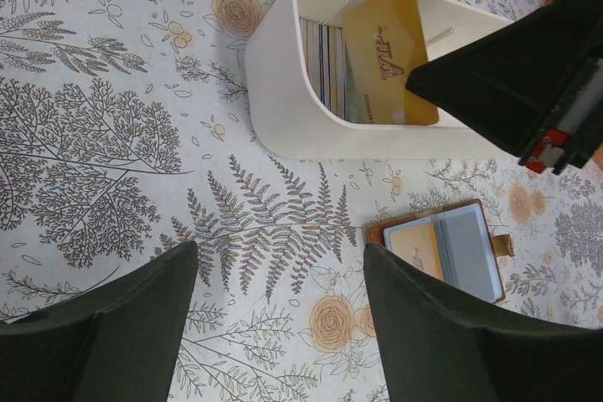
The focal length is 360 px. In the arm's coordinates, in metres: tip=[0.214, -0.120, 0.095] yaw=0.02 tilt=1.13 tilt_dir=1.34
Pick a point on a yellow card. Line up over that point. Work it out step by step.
Yellow card: pixel (384, 39)
Spot straight below the gripper: (215, 258)
Offset right in the image ≈ 0.080 m
Offset up in the image ≈ 0.135 m
Image right, in the arm's axes = (cos(yaw), sin(yaw)) = (cos(0.02), sin(0.02)) = (1.000, 0.020)
Image up, in the arm's axes = (-sin(yaw), cos(yaw)) = (-0.020, 1.000)
Move = offset right × image right + offset up × image up = 0.080 × (1.000, 0.020) + 0.135 × (-0.020, 1.000) = (0.077, 0.137) m
New position = tip + move = (0.214, -0.120) + (0.077, 0.137) = (0.291, 0.017) m
Length of the move = √(0.077² + 0.137²) = 0.157 m
Lined up before the move (within 0.02 m)? 0.157 ≥ 0.02, so no
